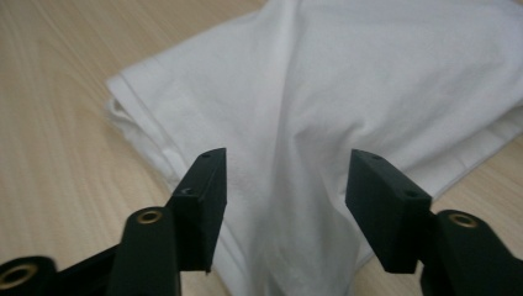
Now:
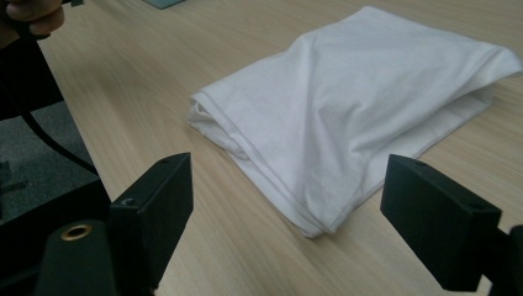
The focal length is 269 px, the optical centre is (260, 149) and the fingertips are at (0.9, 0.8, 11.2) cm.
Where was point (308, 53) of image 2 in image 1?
[291, 21]
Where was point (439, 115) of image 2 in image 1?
[474, 136]
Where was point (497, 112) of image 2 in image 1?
out of view
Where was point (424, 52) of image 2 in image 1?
[470, 35]
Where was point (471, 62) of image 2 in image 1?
out of view
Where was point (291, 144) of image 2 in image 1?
[253, 174]
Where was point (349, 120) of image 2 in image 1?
[344, 146]
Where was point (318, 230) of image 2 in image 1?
out of view
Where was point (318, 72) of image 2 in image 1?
[303, 58]
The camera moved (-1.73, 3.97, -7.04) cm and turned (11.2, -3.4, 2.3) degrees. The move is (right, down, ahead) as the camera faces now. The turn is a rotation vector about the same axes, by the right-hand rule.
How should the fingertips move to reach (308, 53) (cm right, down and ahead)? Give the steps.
In image 1: (291, 21)
Lens distortion: small
With the camera's turn undone = (291, 21) rotated by (-11.2, 3.4, -2.3) degrees = (301, 79)
Shift in y = 79 - 53 = 26 px
Pixels from centre = 79 - 149 = -70 px
Depth = (focal length * move down - pixels from centre * move ahead) / shift = (269 * 3.97 - (-70) * (-7.04)) / 26 = (1067.93 - 492.8) / 26 = 575.13 / 26 = 22.1 cm
Right of the camera = (x - centre x) * depth / focal length = (308 - 260) * 22.1 / 269 = 3.9 cm
Down from the camera = (y - centre y) * depth / focal length = (53 - 149) * 22.1 / 269 = -7.9 cm
Offset = (right, down, depth) - fingertips = (3.9, -7.9, 22.1) - (0.9, 0.8, 11.2) = (3.0, -8.7, 10.9) cm
Would the fingertips close on that exact spot? no
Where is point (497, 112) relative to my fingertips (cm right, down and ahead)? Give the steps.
In image 1: out of view, so can't triangulate
Depth: about 20.9 cm
Right of the camera: about 18.7 cm
Down from the camera: about -2.9 cm
Offset = (right, down, depth) - fingertips = (18.7, -2.9, 20.9) - (0.9, 0.8, 11.2) = (17.8, -3.7, 9.7) cm
Would the fingertips close on that exact spot? no
